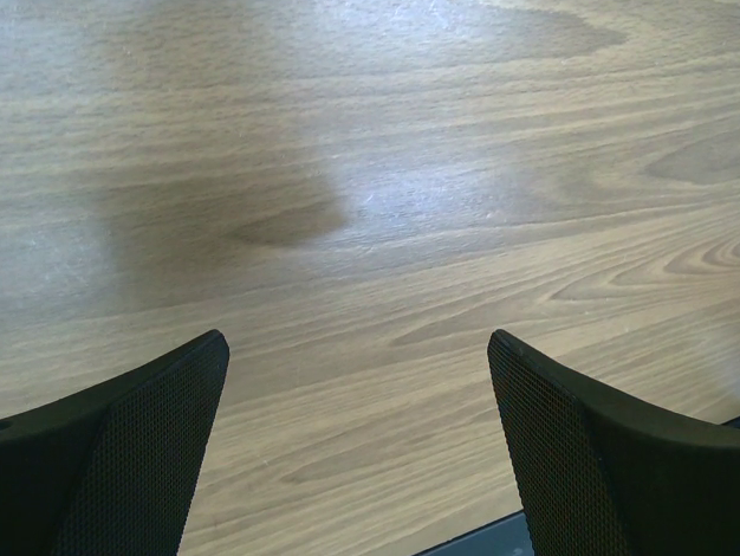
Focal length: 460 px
Question: How far apart, point to point, are pixel x=668, y=349 and pixel x=447, y=114, in inches? Roughly is fine. Leave out the unit.
Answer: 10

Question: Estimate the distance that separates pixel x=585, y=79 and pixel x=521, y=376. Answer in inches. Roughly is fine. Leave out the unit.
Answer: 6

Question: How far is pixel x=430, y=71 from where the picture was taken, in inches? Roughly is fine. Leave out the unit.
Answer: 7

